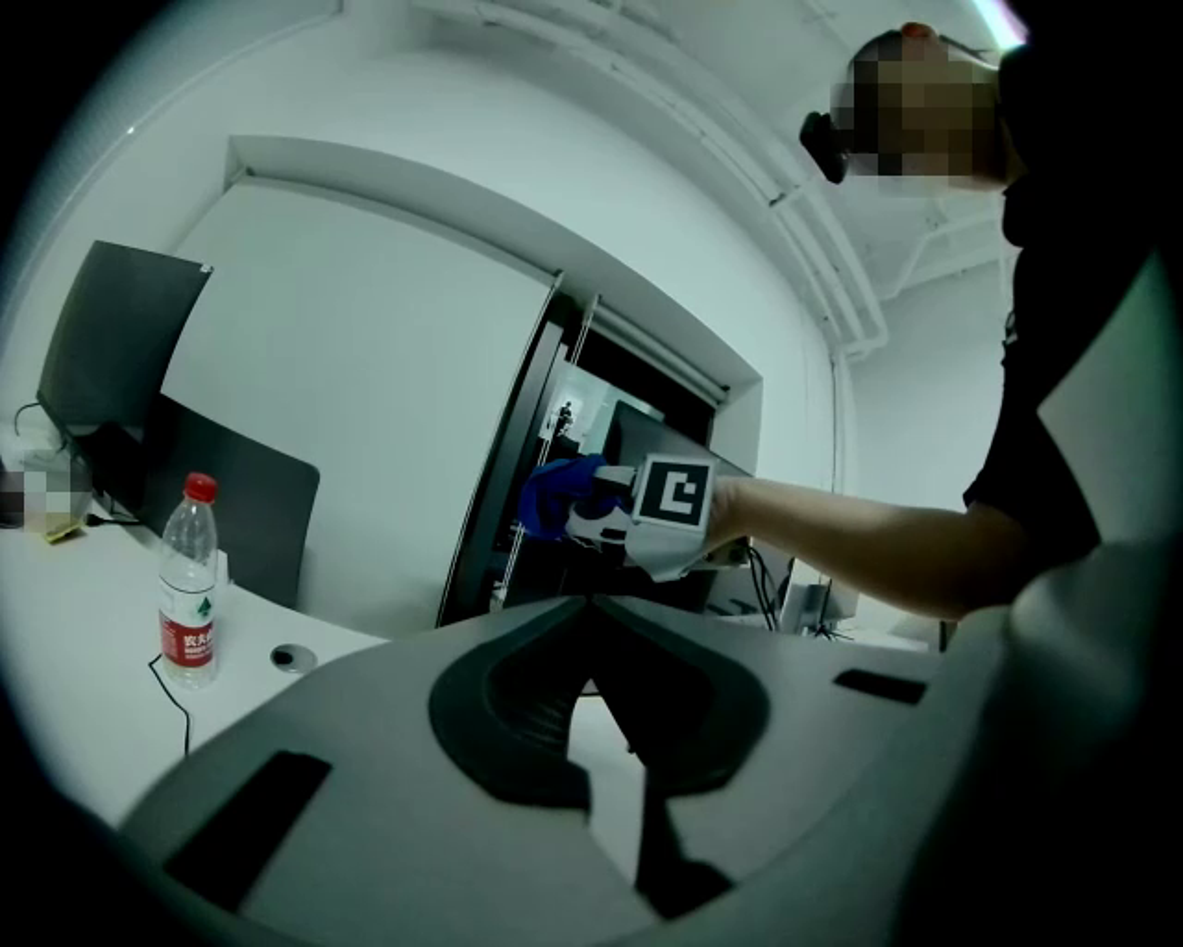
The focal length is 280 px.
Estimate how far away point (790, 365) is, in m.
1.191
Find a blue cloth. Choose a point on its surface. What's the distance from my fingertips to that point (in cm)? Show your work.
Where the fingertips would meet: at (608, 592), depth ≈ 11.0 cm
Blue cloth: at (561, 485), depth ≈ 28.4 cm
Forward = object depth - fingertip depth = 28.4 - 11.0 = 17.4 cm
Right of the fingertips ≈ -3.7 cm
Down from the fingertips ≈ -3.2 cm
Distance = √(forward² + right² + down²) = √(17.4² + (-3.7)² + (-3.2)²) = 18.1 cm
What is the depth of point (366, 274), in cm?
50.7
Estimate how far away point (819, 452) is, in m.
1.333
